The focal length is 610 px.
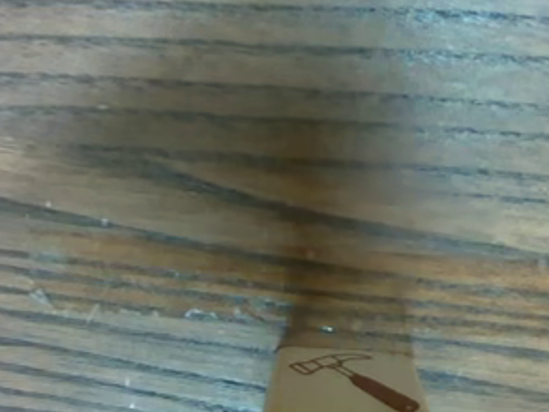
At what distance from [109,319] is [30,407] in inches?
1.10

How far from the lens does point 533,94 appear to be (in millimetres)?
119

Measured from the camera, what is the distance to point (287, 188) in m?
0.13

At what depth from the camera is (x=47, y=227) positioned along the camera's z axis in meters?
0.13

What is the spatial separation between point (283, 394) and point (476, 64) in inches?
2.93

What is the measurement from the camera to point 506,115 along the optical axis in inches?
4.75

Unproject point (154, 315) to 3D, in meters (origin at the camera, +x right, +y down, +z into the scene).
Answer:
(-0.025, 0.024, 0.133)

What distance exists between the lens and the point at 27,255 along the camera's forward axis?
134mm

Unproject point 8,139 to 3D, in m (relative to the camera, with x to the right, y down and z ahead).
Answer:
(-0.053, -0.013, 0.131)

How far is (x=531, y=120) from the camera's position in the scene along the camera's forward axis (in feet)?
0.39

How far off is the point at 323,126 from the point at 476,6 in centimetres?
3.8

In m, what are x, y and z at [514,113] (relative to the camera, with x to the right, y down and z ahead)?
(0.049, -0.019, 0.120)

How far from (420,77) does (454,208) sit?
28 mm

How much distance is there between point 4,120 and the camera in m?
0.13

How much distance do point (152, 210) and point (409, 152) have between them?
0.178 ft

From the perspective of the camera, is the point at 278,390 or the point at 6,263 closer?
the point at 278,390

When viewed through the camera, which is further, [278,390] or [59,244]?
[59,244]

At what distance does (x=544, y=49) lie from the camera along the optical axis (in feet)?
0.39

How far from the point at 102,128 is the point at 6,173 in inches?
0.87

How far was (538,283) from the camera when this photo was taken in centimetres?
12.5
